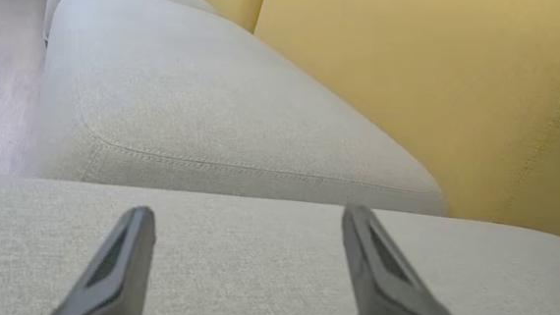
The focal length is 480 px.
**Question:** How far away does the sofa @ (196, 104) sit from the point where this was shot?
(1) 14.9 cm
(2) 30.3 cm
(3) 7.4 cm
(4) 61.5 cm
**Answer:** 4

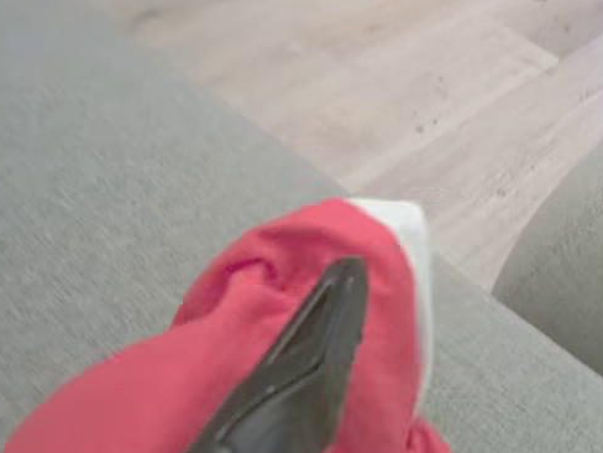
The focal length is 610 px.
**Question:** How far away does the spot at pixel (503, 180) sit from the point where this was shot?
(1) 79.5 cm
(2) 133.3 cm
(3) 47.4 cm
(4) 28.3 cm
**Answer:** 1

